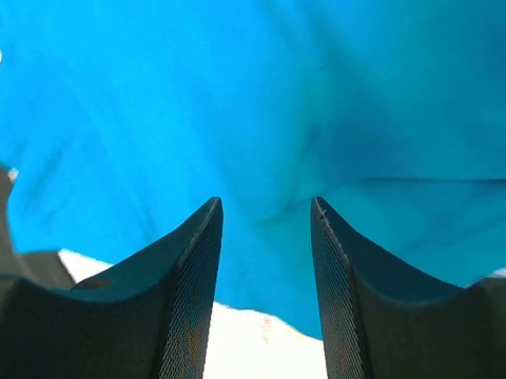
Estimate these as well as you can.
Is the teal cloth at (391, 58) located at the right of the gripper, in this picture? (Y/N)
Y
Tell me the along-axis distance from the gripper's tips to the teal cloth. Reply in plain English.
Looks like 5.3 cm.
